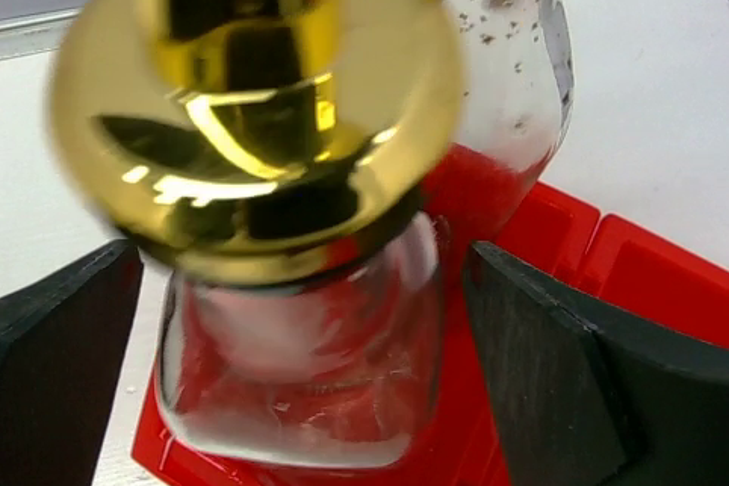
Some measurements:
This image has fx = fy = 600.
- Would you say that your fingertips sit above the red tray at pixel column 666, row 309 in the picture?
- yes
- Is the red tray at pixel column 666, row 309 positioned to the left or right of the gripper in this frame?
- right
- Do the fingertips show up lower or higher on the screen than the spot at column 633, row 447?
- higher
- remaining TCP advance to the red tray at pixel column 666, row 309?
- 3.3 centimeters
